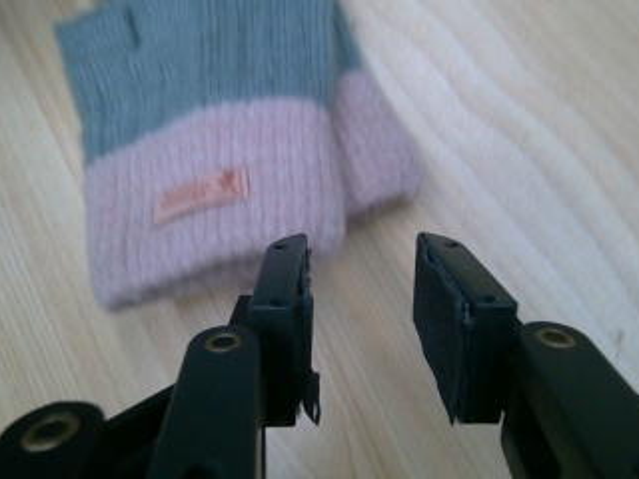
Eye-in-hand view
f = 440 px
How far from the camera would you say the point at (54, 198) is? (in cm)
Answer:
17.4 cm
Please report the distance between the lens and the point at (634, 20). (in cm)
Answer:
16.1 cm
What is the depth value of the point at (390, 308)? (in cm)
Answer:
15.1 cm
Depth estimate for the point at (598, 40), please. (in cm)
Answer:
16.1 cm
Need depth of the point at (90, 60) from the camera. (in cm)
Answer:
17.2 cm
